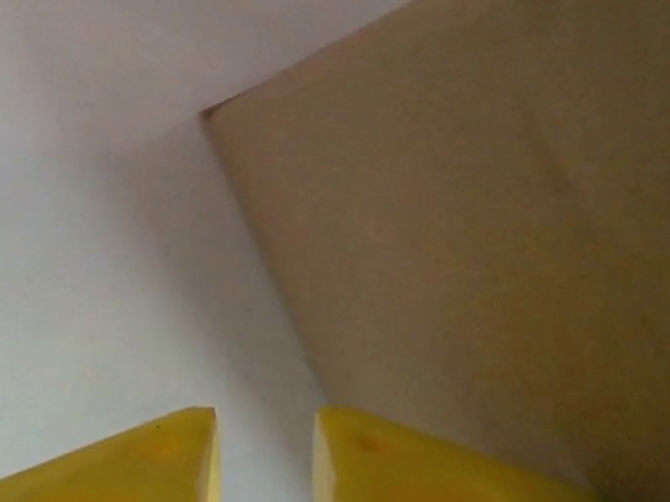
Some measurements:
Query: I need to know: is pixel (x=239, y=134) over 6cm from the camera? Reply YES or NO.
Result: YES
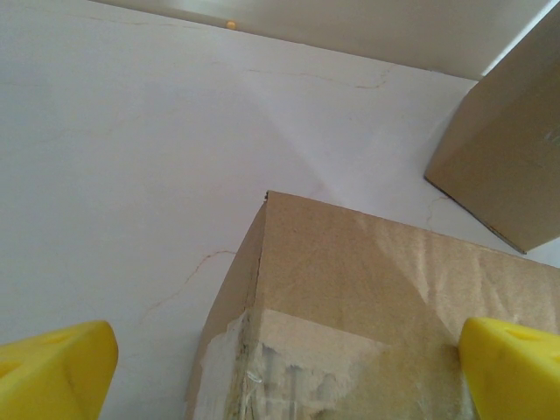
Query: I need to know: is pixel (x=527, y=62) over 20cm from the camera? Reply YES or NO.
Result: YES
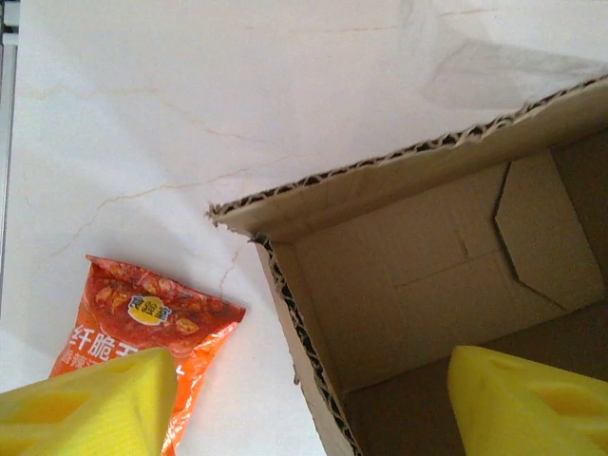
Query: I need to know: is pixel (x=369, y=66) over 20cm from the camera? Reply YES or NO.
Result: YES
